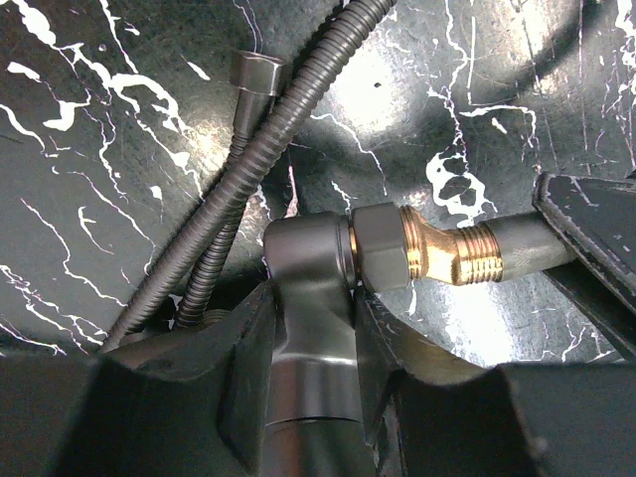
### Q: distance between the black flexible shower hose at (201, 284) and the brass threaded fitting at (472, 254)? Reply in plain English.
About 5.1 inches apart.

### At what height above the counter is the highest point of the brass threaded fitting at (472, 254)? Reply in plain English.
Its top is 3.1 inches up.

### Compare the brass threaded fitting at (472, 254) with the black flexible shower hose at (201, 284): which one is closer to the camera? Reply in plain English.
The brass threaded fitting is nearer the lens.

